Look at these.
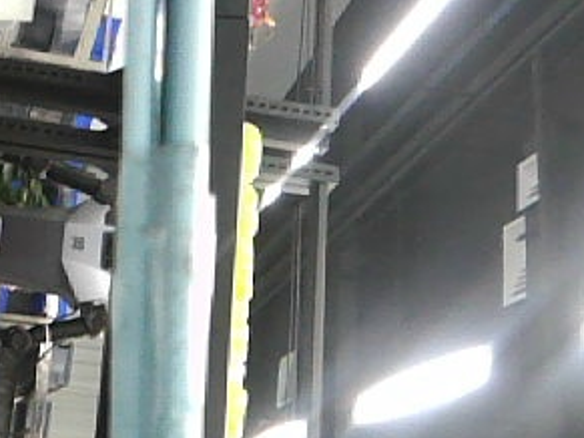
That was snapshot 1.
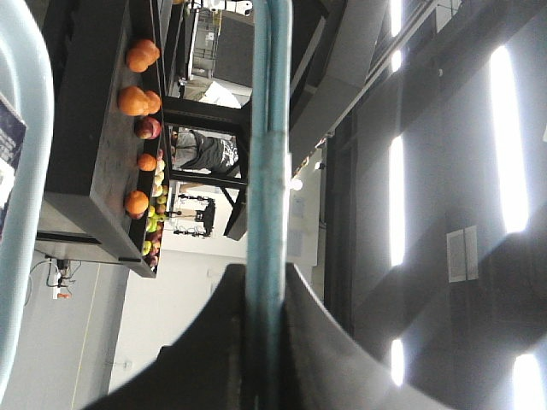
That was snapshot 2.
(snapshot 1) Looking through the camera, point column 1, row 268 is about 120 inches away.
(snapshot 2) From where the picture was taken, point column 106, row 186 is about 53 inches away.
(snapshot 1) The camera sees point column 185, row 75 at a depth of 4 inches.
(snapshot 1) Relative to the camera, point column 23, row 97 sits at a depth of 78 inches.
